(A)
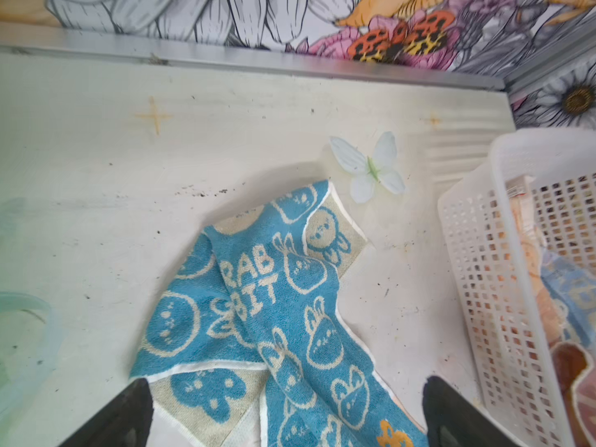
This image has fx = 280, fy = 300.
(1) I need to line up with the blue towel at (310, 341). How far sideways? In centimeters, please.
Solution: right: 2
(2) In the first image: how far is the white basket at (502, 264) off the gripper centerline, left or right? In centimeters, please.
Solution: right: 23
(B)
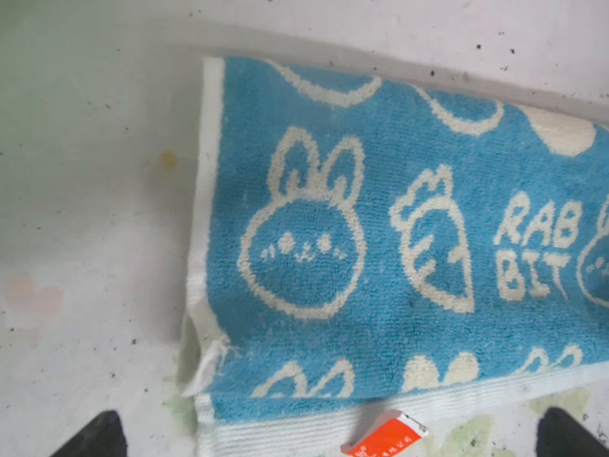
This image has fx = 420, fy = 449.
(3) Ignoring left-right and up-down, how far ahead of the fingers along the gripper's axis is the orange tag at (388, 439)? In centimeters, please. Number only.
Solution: 5
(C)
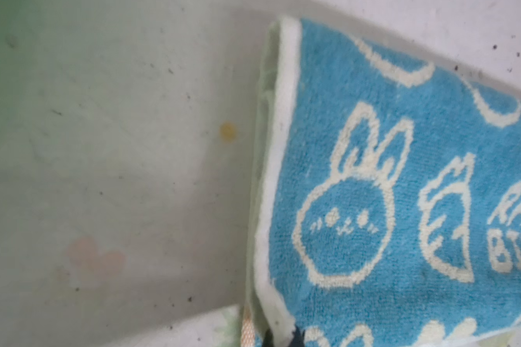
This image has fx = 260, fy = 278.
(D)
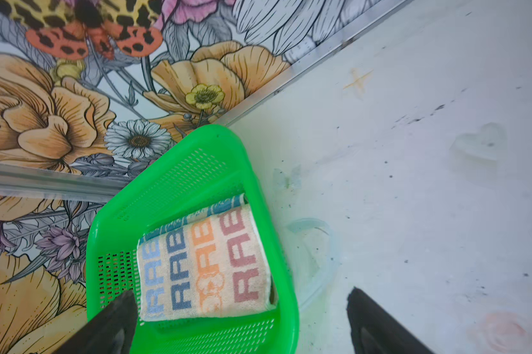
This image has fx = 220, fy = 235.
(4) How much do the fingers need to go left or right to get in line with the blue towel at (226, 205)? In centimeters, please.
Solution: left: 2
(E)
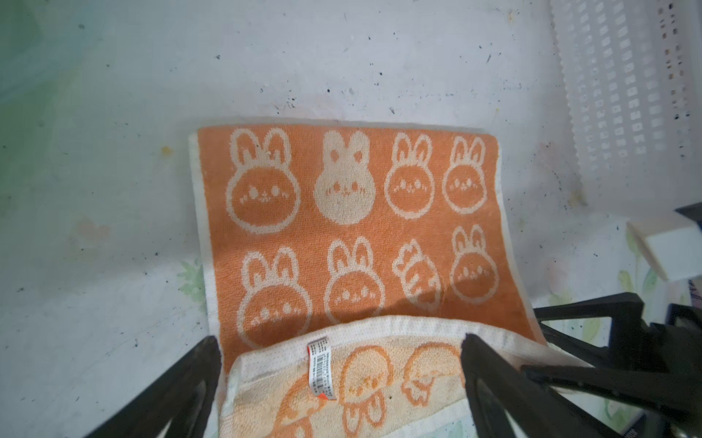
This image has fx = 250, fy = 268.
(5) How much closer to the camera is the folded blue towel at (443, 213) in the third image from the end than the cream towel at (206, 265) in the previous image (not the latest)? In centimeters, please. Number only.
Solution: 20
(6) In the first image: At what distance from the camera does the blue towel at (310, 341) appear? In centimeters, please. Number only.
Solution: 26
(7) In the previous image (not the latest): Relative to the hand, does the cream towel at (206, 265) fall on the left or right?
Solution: left
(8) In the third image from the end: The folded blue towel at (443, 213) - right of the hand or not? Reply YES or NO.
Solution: YES.
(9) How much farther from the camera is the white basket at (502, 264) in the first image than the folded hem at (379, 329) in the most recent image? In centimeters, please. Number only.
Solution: 10
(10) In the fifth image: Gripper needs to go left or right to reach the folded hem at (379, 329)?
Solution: right
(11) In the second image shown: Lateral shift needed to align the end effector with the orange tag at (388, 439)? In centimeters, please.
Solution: right: 2
